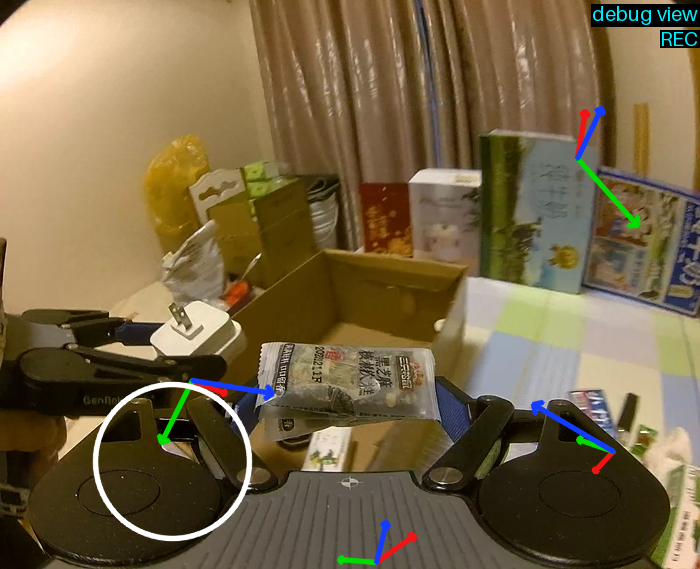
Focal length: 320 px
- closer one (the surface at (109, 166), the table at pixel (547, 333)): table at pixel (547, 333)
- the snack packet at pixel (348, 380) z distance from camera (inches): 4.9
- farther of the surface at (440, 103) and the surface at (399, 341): surface at (440, 103)
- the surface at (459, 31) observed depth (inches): 39.2
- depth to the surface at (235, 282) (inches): 48.6
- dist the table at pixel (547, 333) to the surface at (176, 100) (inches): 74.5
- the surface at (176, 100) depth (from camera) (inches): 52.4
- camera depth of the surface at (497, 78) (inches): 41.5
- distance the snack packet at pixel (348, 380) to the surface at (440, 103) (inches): 57.5
